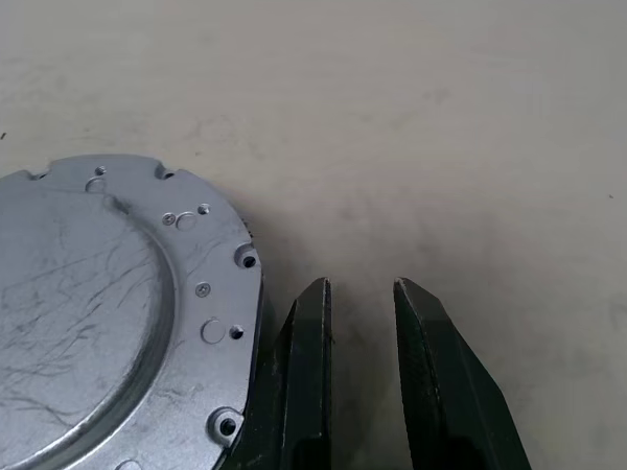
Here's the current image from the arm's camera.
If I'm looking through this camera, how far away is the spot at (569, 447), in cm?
9.5 cm from the camera.
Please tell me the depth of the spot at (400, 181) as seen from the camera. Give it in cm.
Looks like 14.0 cm.
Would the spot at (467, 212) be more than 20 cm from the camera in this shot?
Nope.
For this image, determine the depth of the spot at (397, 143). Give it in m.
About 0.150 m.
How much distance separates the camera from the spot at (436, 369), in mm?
The spot at (436, 369) sits about 70 mm away.
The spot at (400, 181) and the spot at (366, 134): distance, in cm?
Around 2.5 cm, point to point.
